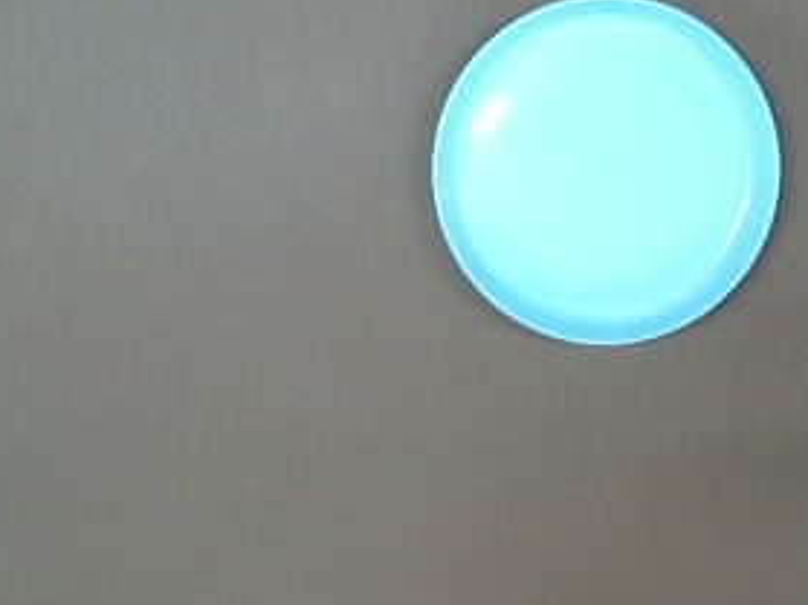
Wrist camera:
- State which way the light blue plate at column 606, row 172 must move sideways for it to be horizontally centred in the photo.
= left
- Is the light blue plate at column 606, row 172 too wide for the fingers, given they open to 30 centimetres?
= no
